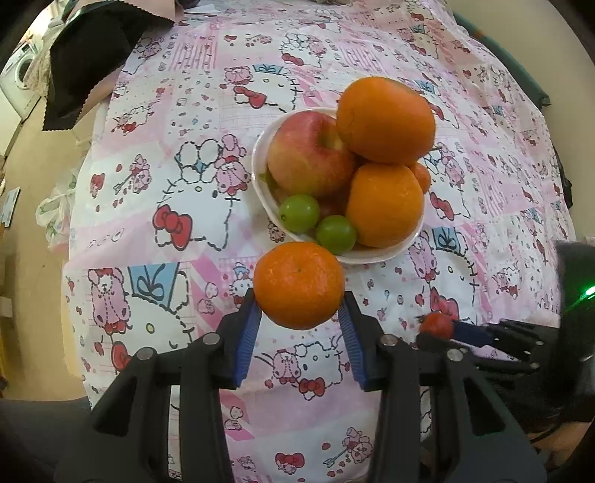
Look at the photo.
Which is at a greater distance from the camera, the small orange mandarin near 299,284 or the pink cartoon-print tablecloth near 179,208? It's the pink cartoon-print tablecloth.
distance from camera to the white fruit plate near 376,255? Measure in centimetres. It's roughly 20.3 centimetres from the lens.
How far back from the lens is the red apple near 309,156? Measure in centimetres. That's 17.2 centimetres.
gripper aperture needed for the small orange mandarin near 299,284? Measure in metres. It's about 0.044 metres across.
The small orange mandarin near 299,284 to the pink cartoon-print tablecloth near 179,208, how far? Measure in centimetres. My estimate is 15.2 centimetres.
